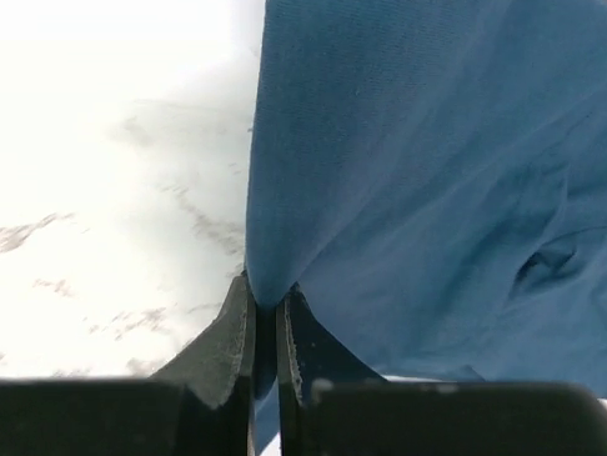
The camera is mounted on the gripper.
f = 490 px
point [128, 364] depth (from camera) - 264 millimeters
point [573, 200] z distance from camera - 274 millimeters
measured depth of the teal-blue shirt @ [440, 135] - 219 millimeters
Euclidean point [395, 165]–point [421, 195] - 31 millimeters
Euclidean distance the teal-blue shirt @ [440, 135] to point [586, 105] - 83 millimeters
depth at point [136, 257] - 233 millimeters
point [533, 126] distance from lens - 238 millimeters
